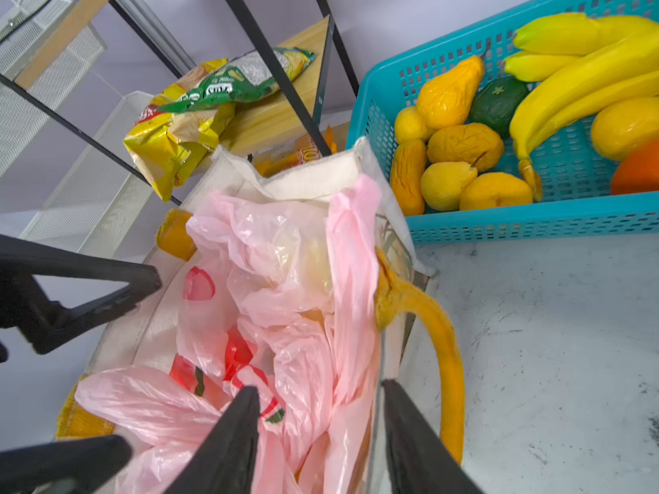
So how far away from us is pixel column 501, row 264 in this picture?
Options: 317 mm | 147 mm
317 mm
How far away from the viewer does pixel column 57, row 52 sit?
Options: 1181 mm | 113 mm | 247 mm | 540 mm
247 mm
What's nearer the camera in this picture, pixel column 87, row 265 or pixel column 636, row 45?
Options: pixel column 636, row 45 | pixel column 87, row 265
pixel column 87, row 265
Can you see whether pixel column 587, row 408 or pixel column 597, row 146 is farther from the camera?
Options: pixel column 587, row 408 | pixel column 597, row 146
pixel column 597, row 146
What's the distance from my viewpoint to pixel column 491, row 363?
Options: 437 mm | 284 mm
284 mm
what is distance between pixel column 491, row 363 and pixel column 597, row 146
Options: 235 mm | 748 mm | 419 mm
235 mm
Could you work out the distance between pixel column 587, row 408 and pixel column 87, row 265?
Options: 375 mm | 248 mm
375 mm
